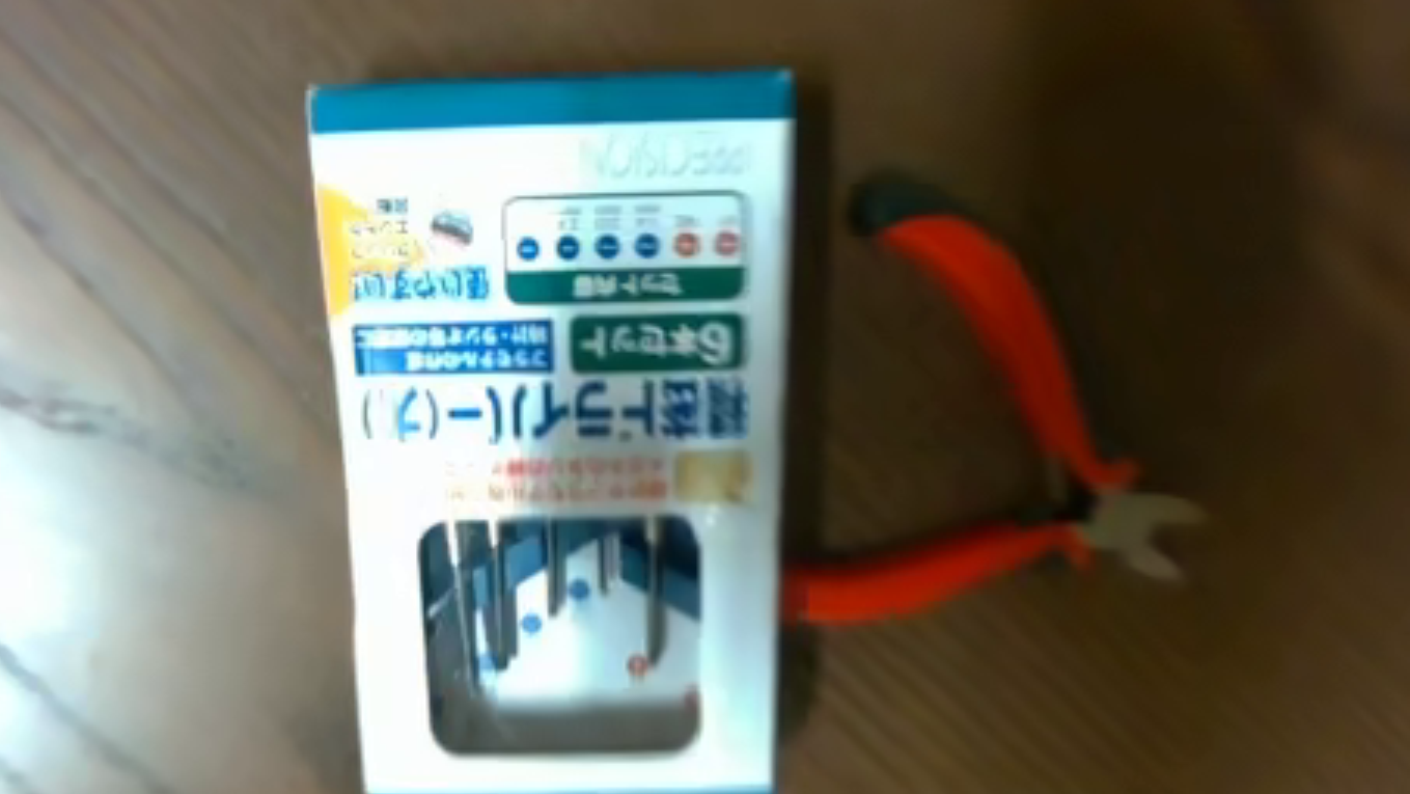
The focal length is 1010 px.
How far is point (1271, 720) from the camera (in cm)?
23.8
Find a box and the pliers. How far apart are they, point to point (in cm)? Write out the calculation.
Box: at (552, 210), depth ~ 15.7 cm
Pliers: at (879, 586), depth ~ 20.5 cm
Gap across the image ~ 8.8 cm
Depth gap = 20.5 - 15.7 = 4.8 cm
Total distance = sqrt(gap across the image**2 + depth gap**2) = sqrt(8.8**2 + 4.8**2) = 10.0 cm
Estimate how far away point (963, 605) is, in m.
0.219
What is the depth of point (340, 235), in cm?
15.8
